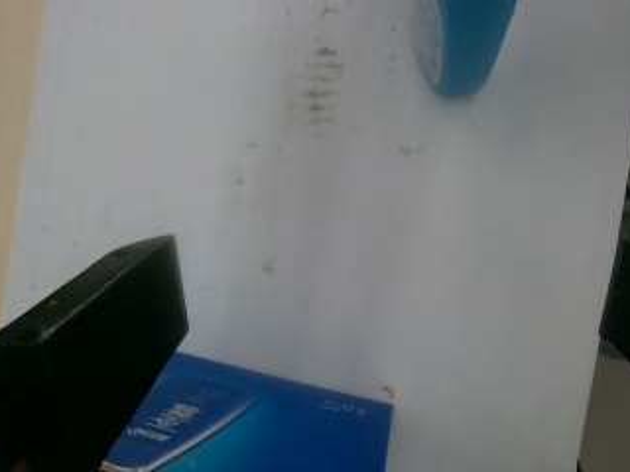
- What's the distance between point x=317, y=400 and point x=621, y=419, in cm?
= 90.9
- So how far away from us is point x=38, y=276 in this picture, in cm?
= 40.1
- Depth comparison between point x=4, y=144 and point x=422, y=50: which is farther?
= point x=4, y=144
